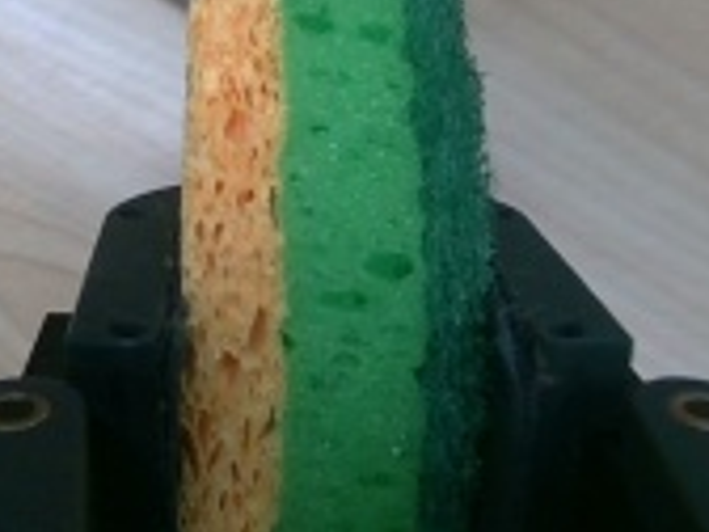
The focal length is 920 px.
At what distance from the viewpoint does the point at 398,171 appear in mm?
80

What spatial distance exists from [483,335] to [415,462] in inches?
0.50

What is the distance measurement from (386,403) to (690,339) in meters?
0.157

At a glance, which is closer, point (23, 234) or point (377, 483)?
point (377, 483)

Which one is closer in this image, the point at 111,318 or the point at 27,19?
the point at 111,318

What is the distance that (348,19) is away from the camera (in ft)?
0.271

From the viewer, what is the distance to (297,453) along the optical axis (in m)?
0.076

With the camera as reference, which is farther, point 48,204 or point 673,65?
point 673,65

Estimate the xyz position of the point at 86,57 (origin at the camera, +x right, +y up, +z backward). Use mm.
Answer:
(-62, 49, -205)

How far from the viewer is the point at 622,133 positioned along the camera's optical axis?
0.220 metres

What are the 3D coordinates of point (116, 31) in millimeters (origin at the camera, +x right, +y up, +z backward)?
(-56, 55, -207)

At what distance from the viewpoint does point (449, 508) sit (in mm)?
80

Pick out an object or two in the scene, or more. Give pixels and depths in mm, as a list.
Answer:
- sponge (331, 120): 80 mm

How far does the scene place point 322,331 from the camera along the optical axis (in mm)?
77

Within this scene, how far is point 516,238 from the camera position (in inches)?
3.70

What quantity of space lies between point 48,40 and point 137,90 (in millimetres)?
25

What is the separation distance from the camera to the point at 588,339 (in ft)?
0.253

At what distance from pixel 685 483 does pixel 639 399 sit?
0.43 inches
